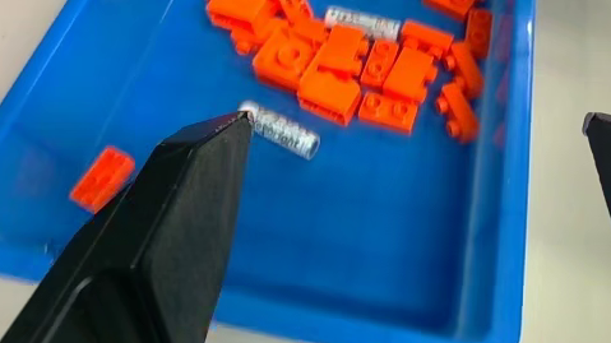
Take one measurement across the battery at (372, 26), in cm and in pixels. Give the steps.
True size ≈ 4.4 cm
Edges: (325, 15), (398, 32)
Size in pixels = √((398 − 325)² + (32 − 15)²) = 75 px
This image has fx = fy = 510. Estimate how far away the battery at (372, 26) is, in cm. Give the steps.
Depth = focal length × true size ÷ size in pixels = 510 × 4.4 ÷ 75 = 29.9 cm
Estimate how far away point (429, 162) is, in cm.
26.0
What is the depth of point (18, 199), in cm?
21.6
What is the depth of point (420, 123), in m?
0.27
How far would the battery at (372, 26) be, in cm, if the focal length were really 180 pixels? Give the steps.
Depth = focal length × true size ÷ size in pixels = 180 × 4.4 ÷ 75 = 10.6 cm
